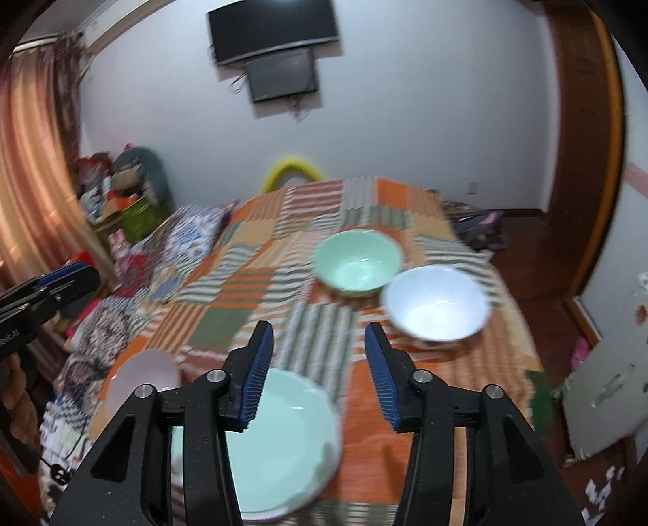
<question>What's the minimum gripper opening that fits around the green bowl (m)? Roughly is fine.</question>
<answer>0.14m</answer>
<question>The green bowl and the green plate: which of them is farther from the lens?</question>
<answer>The green bowl</answer>
